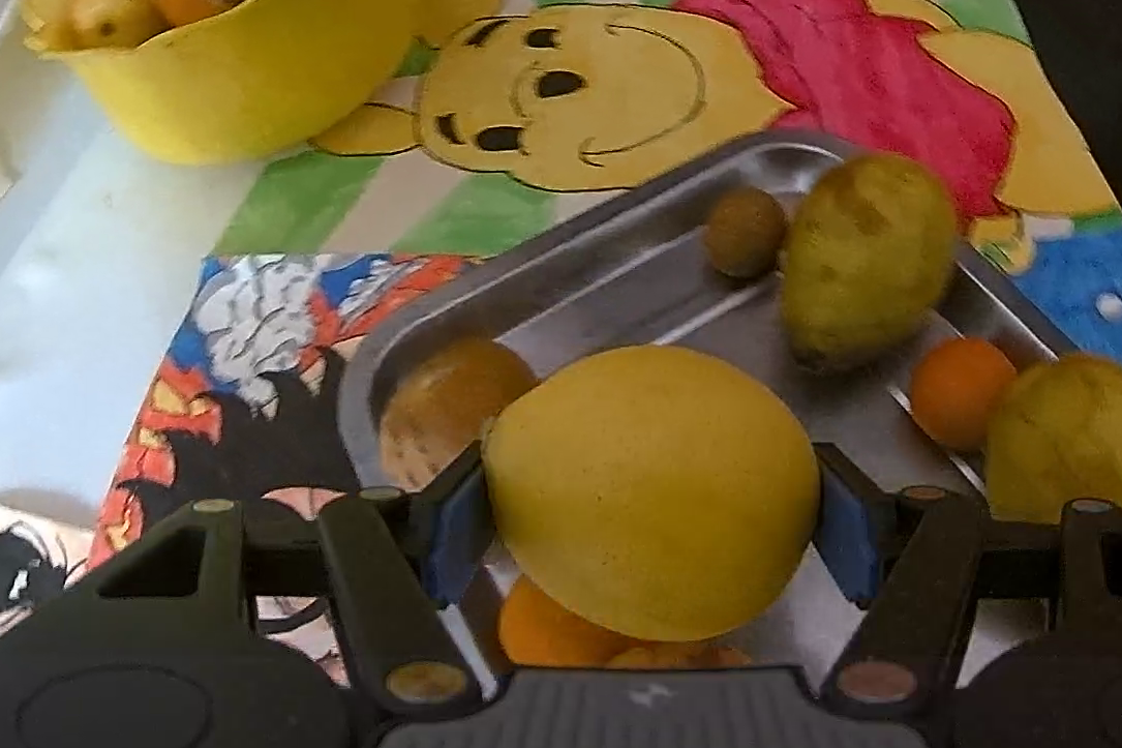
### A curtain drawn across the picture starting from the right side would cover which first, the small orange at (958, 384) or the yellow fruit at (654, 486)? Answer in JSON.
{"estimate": "the small orange"}

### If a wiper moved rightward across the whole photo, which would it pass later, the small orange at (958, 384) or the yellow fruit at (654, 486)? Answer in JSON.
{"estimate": "the small orange"}

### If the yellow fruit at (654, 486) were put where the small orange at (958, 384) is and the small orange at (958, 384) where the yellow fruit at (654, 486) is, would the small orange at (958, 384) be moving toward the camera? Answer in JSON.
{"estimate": "yes"}

